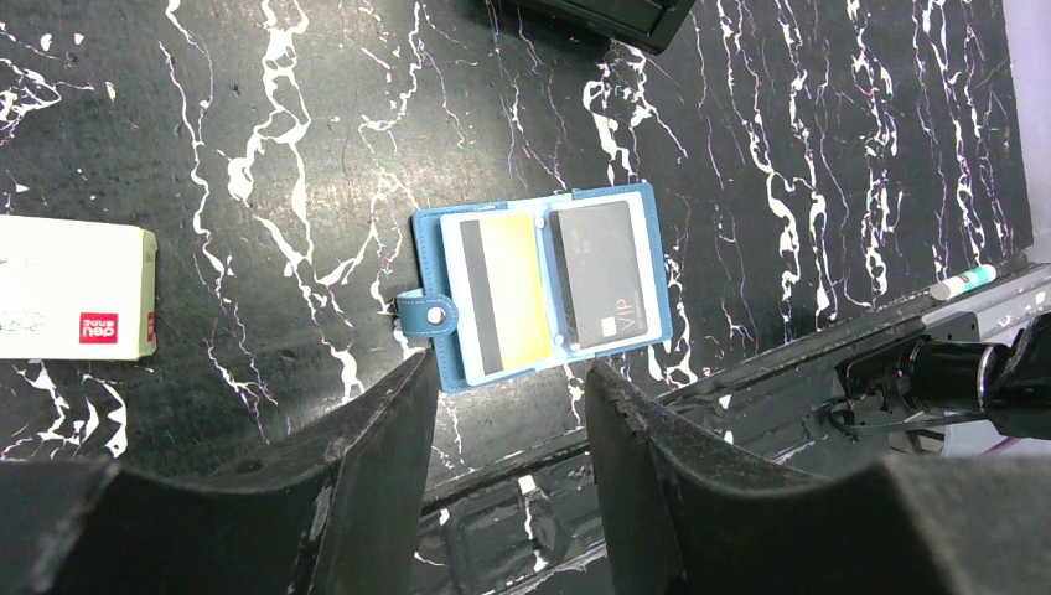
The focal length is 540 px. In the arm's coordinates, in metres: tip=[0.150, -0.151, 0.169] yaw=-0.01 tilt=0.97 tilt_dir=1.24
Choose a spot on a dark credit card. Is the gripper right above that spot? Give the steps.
Dark credit card: at (596, 259)
Where the gripper would land: (389, 340)
Offset right in the image ~ 0.122 m
Offset up in the image ~ 0.047 m
Image right, in the arm's axes = (cos(yaw), sin(yaw)) = (cos(-0.01), sin(-0.01)) = (1.000, -0.010)
Image up, in the arm's axes = (-sin(yaw), cos(yaw)) = (0.010, 1.000)
Move = offset right * image right + offset up * image up = 0.122 * (1.000, -0.010) + 0.047 * (0.010, 1.000) = (0.122, 0.046) m
Goal = tip + move = (0.150, -0.151) + (0.122, 0.046) = (0.272, -0.105) m
Distance to move = sqrt(0.122**2 + 0.046**2) = 0.130 m
Lined up (within 0.02 m)? 0.130 >= 0.02, so no
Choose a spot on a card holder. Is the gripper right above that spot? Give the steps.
Card holder: at (428, 312)
Where the gripper would land: (389, 340)
Offset right in the image ~ 0.013 m
Offset up in the image ~ 0.015 m
Image right, in the arm's axes = (cos(yaw), sin(yaw)) = (cos(-0.01), sin(-0.01)) = (1.000, -0.010)
Image up, in the arm's axes = (-sin(yaw), cos(yaw)) = (0.010, 1.000)
Move = offset right * image right + offset up * image up = 0.013 * (1.000, -0.010) + 0.015 * (0.010, 1.000) = (0.013, 0.015) m
Goal = tip + move = (0.150, -0.151) + (0.013, 0.015) = (0.163, -0.136) m
Distance to move = sqrt(0.013**2 + 0.015**2) = 0.01985 m
Lined up (within 0.02 m)? 0.01985 < 0.02, so yes
